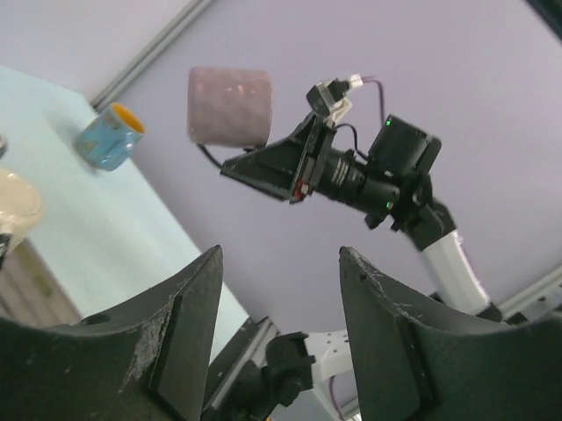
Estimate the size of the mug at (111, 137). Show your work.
True size: about 13.5 cm
Edges: (87, 162), (133, 116)
Size in the image = sqrt((133 - 87)^2 + (162 - 116)^2) = 65 px
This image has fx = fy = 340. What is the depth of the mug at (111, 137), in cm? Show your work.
Depth = focal length * true size / size in the image = 340 * 13.5 / 65 = 70.6 cm
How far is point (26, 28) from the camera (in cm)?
63.4
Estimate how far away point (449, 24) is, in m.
0.767
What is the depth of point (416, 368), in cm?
6.3
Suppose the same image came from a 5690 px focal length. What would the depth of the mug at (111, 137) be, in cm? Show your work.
Depth = focal length * true size / size in the image = 5690 * 13.5 / 65 = 1181.8 cm
